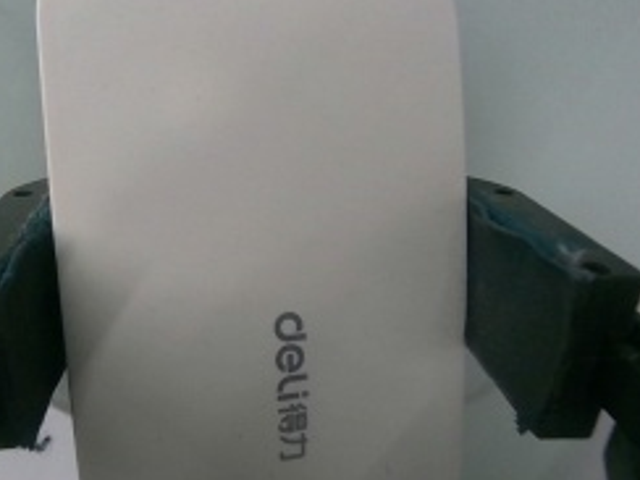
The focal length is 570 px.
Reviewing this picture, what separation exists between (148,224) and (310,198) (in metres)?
0.026

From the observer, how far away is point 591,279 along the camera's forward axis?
7.7 centimetres

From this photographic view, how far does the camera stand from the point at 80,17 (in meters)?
0.082

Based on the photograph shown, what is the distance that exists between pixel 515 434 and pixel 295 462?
64mm

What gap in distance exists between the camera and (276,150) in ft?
0.299

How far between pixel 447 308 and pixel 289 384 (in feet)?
0.098

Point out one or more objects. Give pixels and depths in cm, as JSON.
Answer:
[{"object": "board", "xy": [617, 82], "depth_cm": 13.9}, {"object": "eraser", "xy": [258, 240], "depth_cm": 9.1}]

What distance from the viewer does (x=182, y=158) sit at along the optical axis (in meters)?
0.087

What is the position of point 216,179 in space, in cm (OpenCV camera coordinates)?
(-1.7, -1.0, 8.9)

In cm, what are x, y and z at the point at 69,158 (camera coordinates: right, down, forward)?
(-3.9, -1.3, 8.3)

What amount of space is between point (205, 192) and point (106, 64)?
0.025 meters

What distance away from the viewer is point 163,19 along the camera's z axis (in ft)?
0.280

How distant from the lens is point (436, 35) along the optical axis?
97 millimetres

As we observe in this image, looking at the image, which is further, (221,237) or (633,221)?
(633,221)

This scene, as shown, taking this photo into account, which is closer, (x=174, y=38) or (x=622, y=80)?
(x=174, y=38)

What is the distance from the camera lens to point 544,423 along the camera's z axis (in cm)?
8.4

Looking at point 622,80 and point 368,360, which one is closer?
point 368,360

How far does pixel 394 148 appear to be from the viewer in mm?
96
